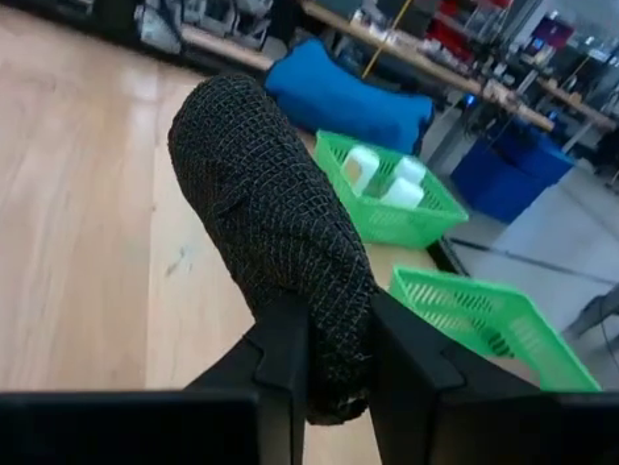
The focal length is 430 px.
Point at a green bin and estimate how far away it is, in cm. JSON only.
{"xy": [481, 312], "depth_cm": 36.9}
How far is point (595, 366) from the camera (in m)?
2.159
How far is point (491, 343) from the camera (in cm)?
37.6
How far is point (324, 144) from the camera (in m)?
0.421
